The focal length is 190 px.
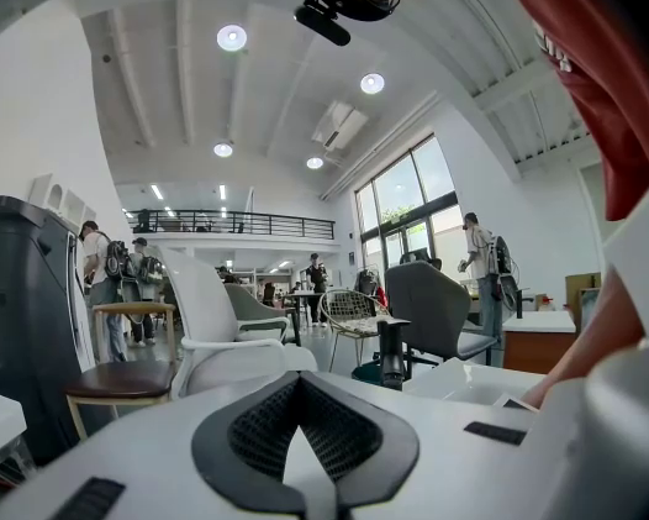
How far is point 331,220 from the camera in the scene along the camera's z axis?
24.340 feet

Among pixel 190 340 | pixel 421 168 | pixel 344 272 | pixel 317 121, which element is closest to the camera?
pixel 190 340

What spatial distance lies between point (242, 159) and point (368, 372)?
7135mm

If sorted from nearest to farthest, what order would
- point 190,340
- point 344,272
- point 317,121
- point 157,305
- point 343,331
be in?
point 190,340 → point 157,305 → point 343,331 → point 317,121 → point 344,272

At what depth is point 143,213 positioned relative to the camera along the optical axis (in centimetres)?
424.3

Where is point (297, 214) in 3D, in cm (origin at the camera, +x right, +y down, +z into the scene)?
(-95.1, -169.7, 679.6)

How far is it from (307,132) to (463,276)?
19.072ft

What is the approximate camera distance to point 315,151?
6.246 m

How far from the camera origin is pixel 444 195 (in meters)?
3.939

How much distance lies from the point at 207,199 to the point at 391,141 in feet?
21.097

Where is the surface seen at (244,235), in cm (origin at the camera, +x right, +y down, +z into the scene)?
(-247.0, -81.4, 551.5)

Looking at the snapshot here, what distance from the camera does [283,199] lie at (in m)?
6.549

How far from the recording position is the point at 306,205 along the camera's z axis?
22.898 feet

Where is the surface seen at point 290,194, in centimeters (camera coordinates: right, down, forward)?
(-120.2, -243.4, 669.1)

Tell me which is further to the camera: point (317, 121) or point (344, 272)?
point (344, 272)

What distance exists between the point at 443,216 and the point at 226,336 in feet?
15.822

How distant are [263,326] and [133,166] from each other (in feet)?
24.677

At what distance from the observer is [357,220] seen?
658.9cm

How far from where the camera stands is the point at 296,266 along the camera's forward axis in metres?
7.615

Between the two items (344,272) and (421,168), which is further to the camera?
(344,272)

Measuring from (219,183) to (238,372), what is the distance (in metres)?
6.658

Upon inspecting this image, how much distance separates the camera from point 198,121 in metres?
4.331

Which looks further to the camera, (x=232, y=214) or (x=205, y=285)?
(x=232, y=214)
